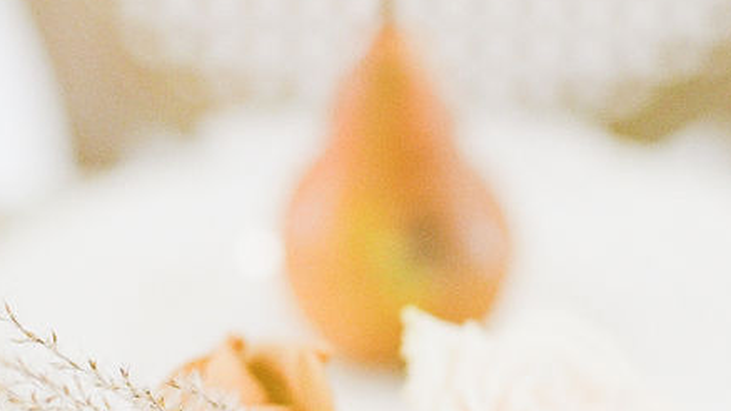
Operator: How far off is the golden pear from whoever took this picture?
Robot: 84.3 centimetres
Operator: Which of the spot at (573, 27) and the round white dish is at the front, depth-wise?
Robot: the round white dish
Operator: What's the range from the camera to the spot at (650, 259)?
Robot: 93.1 centimetres
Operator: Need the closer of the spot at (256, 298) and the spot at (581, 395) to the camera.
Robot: the spot at (581, 395)
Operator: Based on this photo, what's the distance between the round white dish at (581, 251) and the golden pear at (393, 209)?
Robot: 10.7 centimetres
